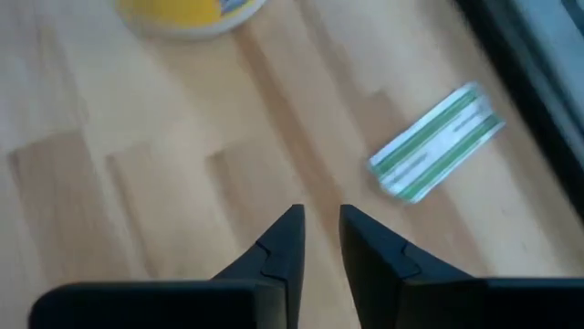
The real width of the green-striped packet is roughly 35mm.
